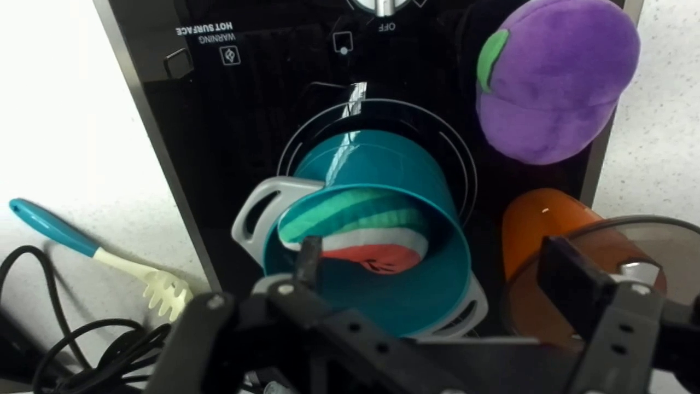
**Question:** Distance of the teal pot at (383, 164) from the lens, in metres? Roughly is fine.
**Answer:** 0.21m

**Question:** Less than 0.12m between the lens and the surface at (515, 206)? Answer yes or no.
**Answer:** no

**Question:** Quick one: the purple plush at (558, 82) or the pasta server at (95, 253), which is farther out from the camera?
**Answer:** the pasta server

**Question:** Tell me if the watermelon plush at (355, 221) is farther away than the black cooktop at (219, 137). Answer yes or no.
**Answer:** no

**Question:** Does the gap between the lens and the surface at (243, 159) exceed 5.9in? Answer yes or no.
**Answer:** yes

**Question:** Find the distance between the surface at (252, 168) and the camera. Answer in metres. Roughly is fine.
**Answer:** 0.28m

